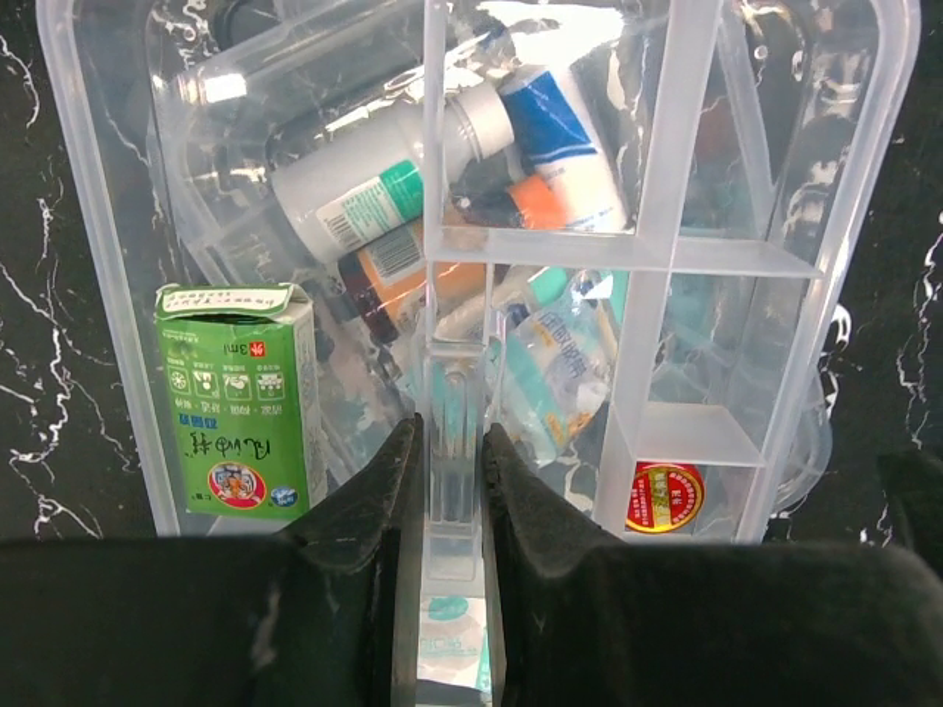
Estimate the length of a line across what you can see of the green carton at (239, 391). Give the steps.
Actual span ≈ 7.2 cm
Edge pixels: (231, 286), (249, 518)
Span in the image = √((249 − 231)² + (518 − 286)²) = 233 px
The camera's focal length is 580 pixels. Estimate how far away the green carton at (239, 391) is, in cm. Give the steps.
Depth = focal length × actual span / span in the image = 580 × 7.2 / 233 = 17.9 cm
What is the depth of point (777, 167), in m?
0.272
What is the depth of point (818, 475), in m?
0.372
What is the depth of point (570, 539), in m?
0.074
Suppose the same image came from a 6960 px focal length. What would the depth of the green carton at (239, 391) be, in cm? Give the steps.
Depth = focal length × actual span / span in the image = 6960 × 7.2 / 233 = 215.1 cm
